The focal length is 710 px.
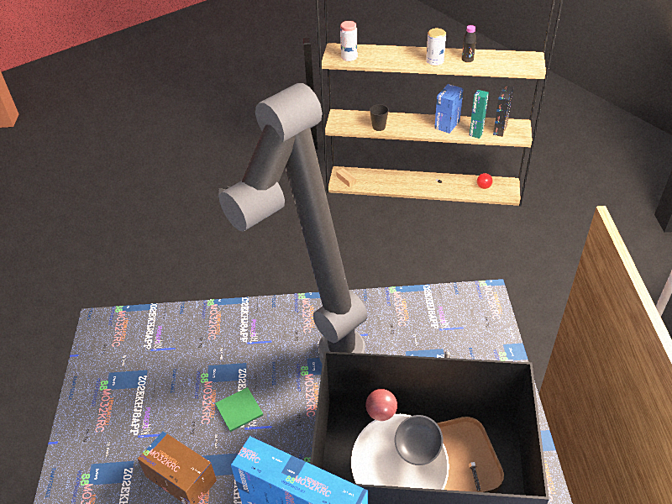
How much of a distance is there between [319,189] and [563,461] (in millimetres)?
1107

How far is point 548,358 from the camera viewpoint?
2475mm

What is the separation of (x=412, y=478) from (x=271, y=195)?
22.83 inches

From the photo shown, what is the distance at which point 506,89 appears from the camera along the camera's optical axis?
276.3 centimetres

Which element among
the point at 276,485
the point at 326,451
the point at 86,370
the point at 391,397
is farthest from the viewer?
the point at 86,370

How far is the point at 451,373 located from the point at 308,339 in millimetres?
359

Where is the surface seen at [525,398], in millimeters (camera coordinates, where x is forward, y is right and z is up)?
(1312, 351, -272)

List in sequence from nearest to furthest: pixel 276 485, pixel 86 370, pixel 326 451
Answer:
1. pixel 276 485
2. pixel 326 451
3. pixel 86 370

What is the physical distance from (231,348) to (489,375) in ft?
1.839

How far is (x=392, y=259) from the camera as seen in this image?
283.3 cm

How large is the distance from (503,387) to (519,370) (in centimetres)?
6.3

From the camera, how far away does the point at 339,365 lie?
133.8 cm

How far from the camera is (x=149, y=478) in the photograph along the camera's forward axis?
1.328 meters

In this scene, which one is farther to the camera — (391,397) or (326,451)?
(326,451)

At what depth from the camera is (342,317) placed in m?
1.384

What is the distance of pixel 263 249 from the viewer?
2.902m

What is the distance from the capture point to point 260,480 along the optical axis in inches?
40.28

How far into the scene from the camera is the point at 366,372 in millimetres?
1346

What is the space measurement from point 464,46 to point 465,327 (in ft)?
4.675

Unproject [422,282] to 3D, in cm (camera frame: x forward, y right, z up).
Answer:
(274.3, 33.4, -11.9)

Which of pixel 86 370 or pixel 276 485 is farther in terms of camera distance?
pixel 86 370

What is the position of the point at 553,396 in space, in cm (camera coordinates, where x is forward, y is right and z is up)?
(190.2, 58.6, -38.8)

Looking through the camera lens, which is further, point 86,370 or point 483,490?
point 86,370
